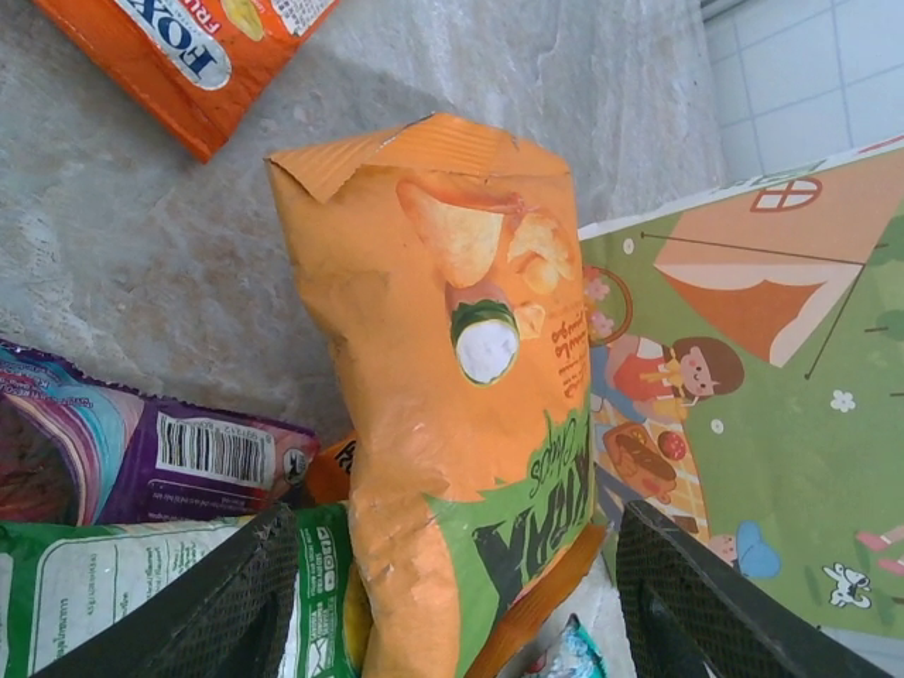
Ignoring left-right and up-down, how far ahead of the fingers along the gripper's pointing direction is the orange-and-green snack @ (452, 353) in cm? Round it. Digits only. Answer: 5
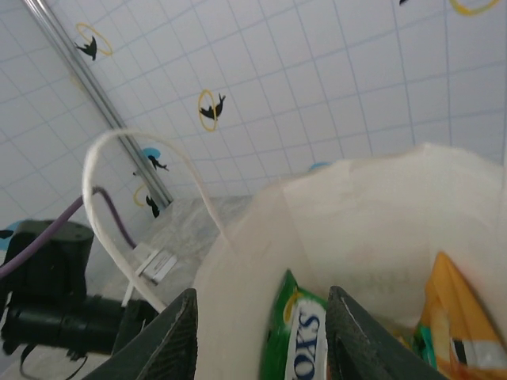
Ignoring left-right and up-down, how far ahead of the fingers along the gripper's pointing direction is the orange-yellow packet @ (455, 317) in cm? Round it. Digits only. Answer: 9
